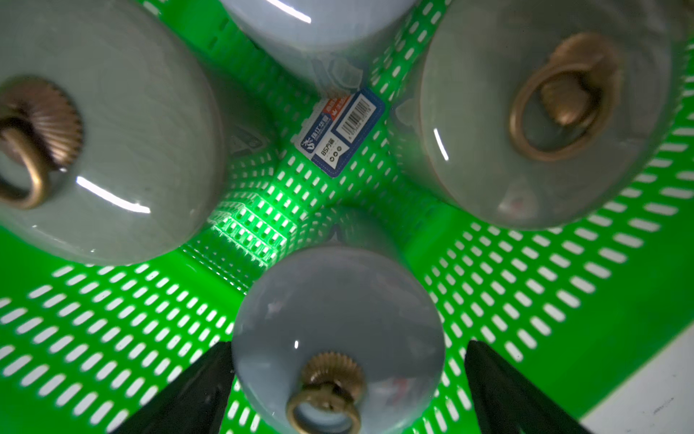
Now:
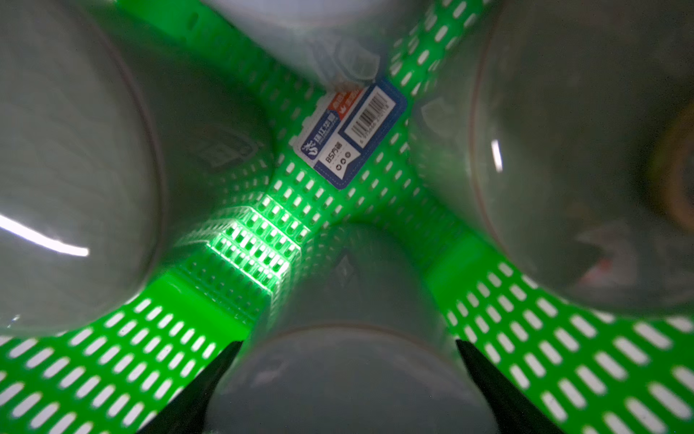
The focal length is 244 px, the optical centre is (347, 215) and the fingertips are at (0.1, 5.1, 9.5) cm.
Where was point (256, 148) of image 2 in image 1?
[265, 143]
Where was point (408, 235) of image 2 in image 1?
[389, 215]
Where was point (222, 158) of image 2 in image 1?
[234, 148]
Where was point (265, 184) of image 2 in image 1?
[270, 175]
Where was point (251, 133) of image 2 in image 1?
[260, 130]
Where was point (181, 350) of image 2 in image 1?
[187, 313]
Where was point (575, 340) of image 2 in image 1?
[514, 275]
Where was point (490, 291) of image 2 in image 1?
[456, 254]
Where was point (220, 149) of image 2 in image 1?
[233, 141]
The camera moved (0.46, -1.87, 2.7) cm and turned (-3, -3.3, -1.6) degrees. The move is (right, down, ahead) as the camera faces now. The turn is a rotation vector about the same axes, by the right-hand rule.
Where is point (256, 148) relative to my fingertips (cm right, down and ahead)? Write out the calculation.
Match in image 1: (265, 143)
Lens distortion: small
Corrected for the turn = (265, 143) rotated by (3, 3.3, 1.6) degrees = (281, 128)
Parallax in x = 281 - 256 = 25 px
Pixels from centre = 281 - 347 = -66 px
Depth = (focal length × move right - pixels from centre × move ahead) / parallax = (244 × 0.46 - (-66) × 2.7) / 25 = (112.24 - (-178.2)) / 25 = 290.44 / 25 = 11.6 cm
Right of the camera ≈ -4.3 cm
Down from the camera ≈ -2.9 cm
From the fingertips = (right, down, depth) - fingertips = (-4.3, -2.9, 11.6) - (0.1, 5.1, 9.5) = (-4.4, -8.0, 2.1) cm
Would closing now pinch that exact spot? no
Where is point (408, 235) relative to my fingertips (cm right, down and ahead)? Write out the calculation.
Match in image 1: (389, 215)
Lens distortion: small
Corrected for the turn = (389, 215) rotated by (3, 3.3, 1.6) degrees = (404, 204)
Parallax in y = 204 - 235 = -31 px
Pixels from centre = 204 - 215 = -11 px
Depth = (focal length × move down - pixels from centre × move ahead) / parallax = (244 × (-1.87) - (-11) × 2.7) / (-31) = (-456.28 - (-29.7)) / (-31) = -426.58 / (-31) = 13.8 cm
Right of the camera = (x - centre x) × depth / focal length = (408 - 347) × 13.8 / 244 = 3.5 cm
Down from the camera = (y - centre y) × depth / focal length = (235 - 215) × 13.8 / 244 = 1.1 cm
From the fingertips = (right, down, depth) - fingertips = (3.5, 1.1, 13.8) - (0.1, 5.1, 9.5) = (3.4, -4.0, 4.3) cm
Would closing now pinch that exact spot? no
